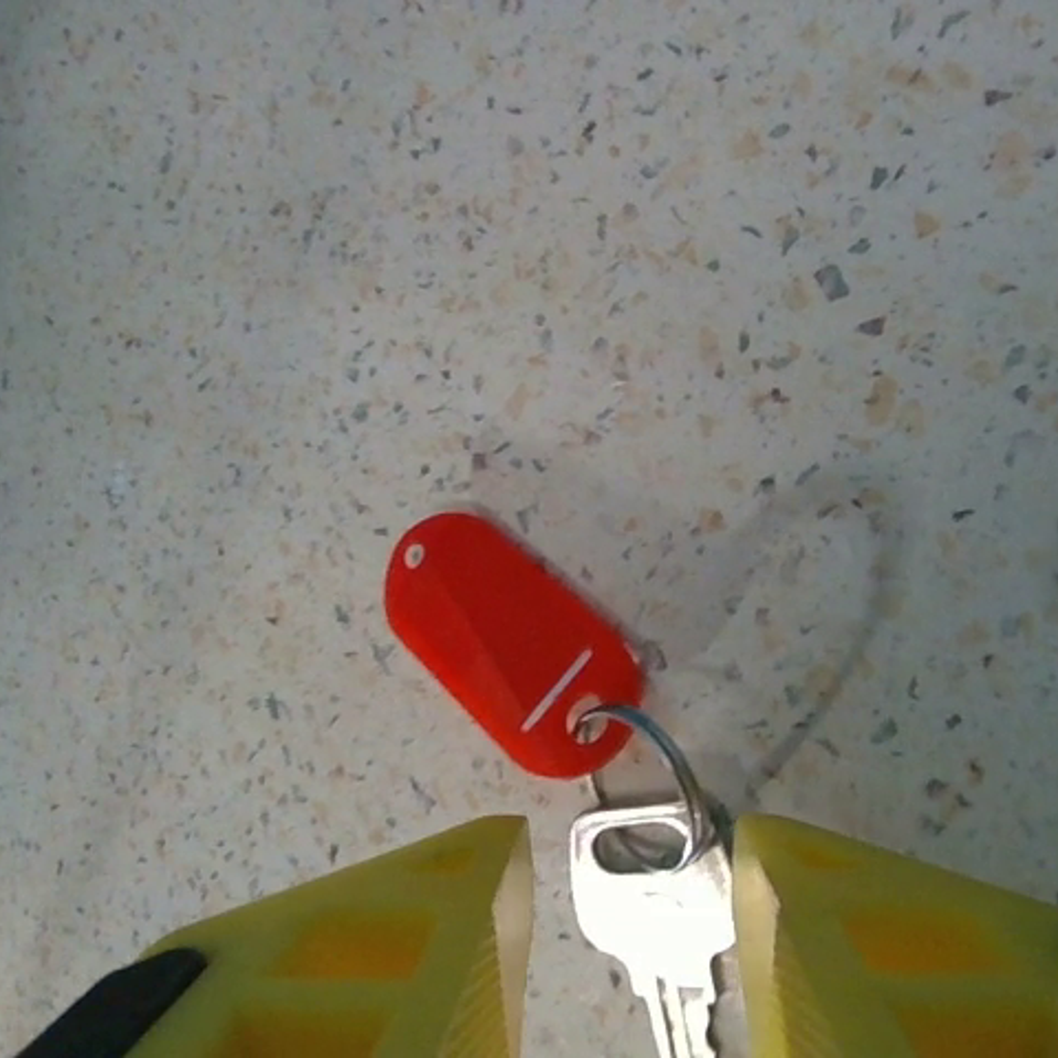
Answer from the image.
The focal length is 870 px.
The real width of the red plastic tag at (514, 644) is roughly 0.9 in.
